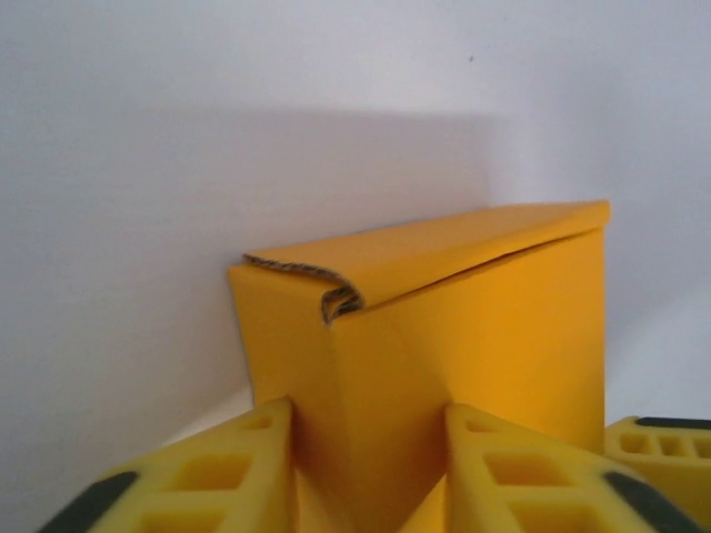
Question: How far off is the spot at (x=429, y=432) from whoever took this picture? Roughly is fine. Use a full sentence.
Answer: Relative to the camera, the spot at (x=429, y=432) sits at a depth of 9 centimetres.

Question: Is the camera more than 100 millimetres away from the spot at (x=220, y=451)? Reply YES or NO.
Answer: NO

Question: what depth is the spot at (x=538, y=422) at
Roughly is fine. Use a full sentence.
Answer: The depth of the spot at (x=538, y=422) is 12 centimetres.

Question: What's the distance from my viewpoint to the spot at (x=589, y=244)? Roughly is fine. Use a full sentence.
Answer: In camera coordinates, the spot at (x=589, y=244) has a depth of 13 centimetres.

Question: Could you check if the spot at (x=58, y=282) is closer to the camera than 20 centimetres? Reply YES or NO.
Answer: YES

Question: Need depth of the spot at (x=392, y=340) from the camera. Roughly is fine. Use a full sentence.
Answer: From the viewpoint of this photo, the spot at (x=392, y=340) is 8 centimetres away.

